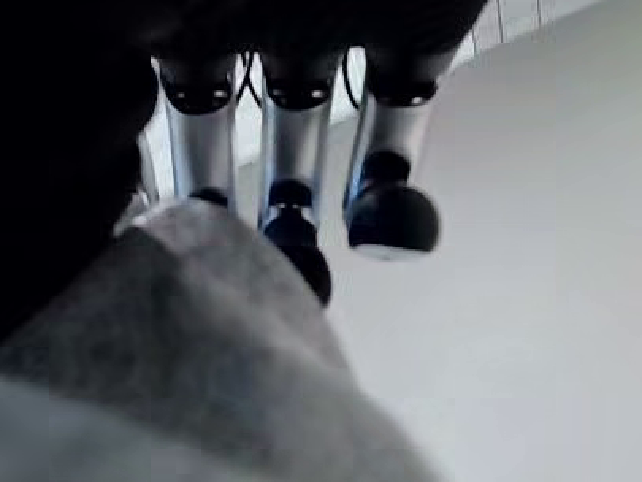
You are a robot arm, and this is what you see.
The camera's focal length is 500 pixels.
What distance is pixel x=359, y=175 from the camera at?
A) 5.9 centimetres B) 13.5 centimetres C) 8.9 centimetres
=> B
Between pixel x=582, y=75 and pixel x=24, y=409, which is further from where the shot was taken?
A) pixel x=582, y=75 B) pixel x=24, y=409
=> A
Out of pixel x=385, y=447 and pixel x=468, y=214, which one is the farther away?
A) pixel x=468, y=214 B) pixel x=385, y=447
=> A
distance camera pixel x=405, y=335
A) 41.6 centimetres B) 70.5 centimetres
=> B
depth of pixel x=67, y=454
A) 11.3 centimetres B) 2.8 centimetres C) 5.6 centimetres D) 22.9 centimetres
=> C
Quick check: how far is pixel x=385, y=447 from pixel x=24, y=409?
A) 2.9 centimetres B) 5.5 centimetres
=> B
